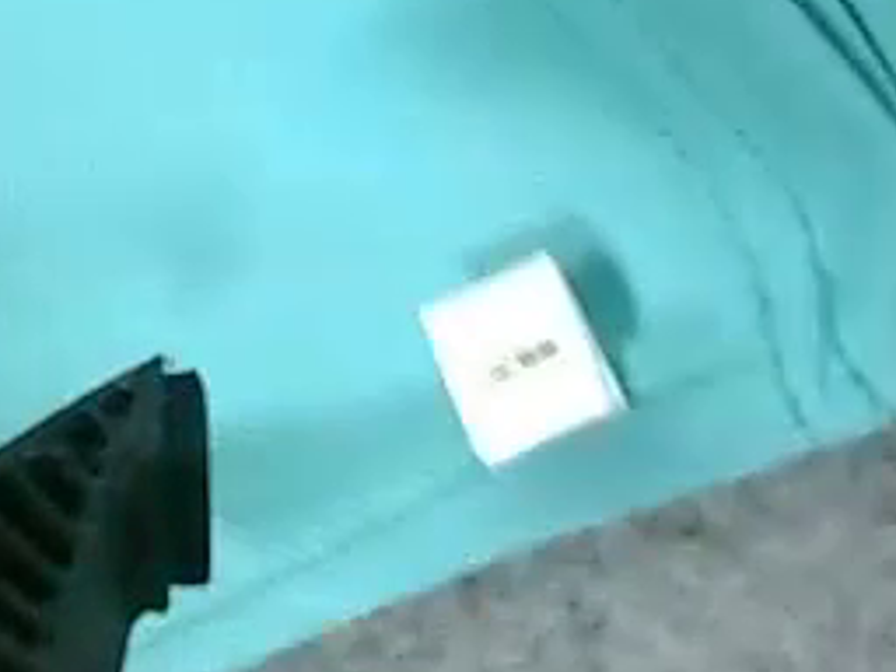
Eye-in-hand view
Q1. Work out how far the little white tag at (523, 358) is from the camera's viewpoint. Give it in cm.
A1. 16.4 cm

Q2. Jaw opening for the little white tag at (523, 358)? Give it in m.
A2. 0.017 m

